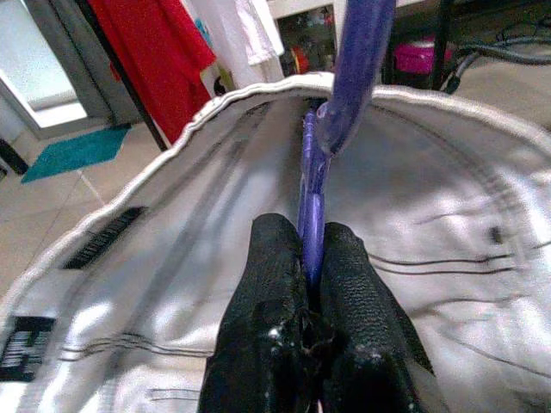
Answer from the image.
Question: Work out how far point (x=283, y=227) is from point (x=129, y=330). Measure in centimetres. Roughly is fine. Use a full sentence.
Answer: The straight-line distance between point (x=283, y=227) and point (x=129, y=330) is 9 cm.

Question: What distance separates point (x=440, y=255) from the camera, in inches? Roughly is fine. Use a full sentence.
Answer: The range from the camera to point (x=440, y=255) is 5 in.

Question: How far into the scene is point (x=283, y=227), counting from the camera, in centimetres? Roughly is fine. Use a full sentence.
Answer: Measured from the camera, point (x=283, y=227) is 8 cm away.

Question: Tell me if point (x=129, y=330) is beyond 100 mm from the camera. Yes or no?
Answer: yes

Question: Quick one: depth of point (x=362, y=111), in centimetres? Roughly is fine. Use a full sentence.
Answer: From the lens, point (x=362, y=111) is about 6 cm away.

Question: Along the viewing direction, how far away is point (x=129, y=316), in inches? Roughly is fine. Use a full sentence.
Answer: Looking through the camera, point (x=129, y=316) is about 5 in away.

